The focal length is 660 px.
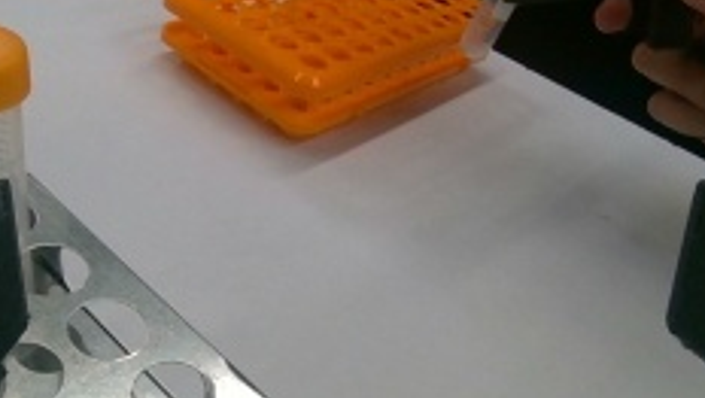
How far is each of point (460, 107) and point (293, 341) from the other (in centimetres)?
26.1

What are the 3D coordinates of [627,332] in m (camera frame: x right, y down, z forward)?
(0.131, 0.064, 0.334)

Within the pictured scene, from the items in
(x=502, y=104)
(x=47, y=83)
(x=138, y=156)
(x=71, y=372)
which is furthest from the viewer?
(x=502, y=104)

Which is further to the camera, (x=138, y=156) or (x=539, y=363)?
(x=138, y=156)

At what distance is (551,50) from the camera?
1.097m

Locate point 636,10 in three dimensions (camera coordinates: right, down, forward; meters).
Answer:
(0.140, -0.094, 0.344)

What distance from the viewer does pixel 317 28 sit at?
39.2 centimetres

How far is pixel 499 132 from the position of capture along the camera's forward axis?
0.461m

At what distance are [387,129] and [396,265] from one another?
12.5cm

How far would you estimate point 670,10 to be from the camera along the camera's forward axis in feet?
1.013

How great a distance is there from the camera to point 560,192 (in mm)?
421

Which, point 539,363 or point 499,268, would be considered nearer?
point 539,363

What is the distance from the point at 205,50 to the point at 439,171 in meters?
0.157

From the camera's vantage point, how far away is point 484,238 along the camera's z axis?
0.361 meters

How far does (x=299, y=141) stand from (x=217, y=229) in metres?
0.097

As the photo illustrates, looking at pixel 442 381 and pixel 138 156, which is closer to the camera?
pixel 442 381

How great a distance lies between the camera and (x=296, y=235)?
1.035 feet

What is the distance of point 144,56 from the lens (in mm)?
402

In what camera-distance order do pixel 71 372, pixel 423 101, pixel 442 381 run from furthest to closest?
1. pixel 423 101
2. pixel 442 381
3. pixel 71 372

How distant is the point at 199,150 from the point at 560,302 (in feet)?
0.650

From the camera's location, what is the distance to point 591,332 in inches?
12.86

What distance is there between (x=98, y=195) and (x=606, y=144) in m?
0.358

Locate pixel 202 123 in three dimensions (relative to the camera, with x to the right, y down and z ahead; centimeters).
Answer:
(-8.5, -4.3, 36.5)
